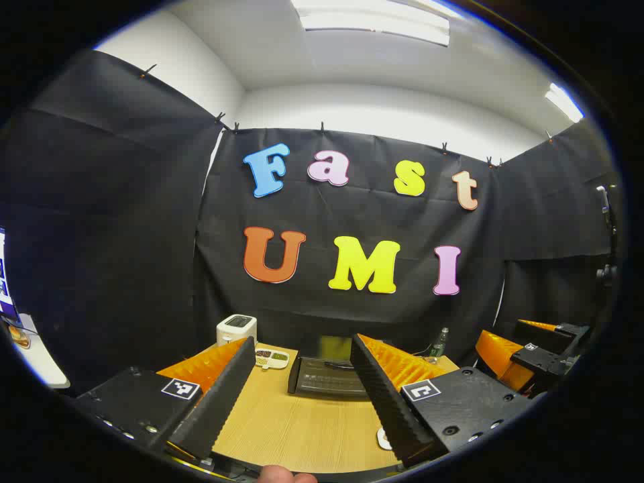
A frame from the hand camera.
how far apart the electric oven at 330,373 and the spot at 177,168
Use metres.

approximately 1.111 metres

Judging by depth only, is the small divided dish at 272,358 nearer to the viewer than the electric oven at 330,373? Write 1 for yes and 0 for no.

0

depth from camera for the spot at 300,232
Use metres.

approximately 1.015 metres

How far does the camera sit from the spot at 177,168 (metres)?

approximately 0.782 metres

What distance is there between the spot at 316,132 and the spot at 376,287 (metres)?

approximately 1.004 metres

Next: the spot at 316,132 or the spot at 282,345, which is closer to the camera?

the spot at 282,345

